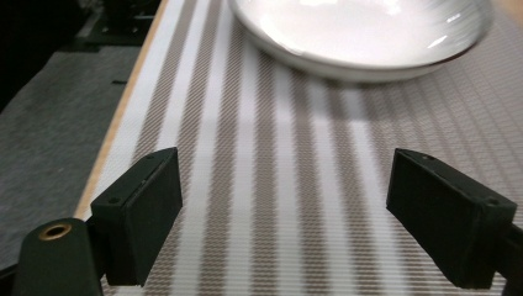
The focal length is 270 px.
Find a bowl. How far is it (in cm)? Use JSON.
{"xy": [349, 40], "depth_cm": 20.3}
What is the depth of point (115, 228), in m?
0.061
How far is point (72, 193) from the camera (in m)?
0.815
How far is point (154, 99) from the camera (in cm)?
17.2
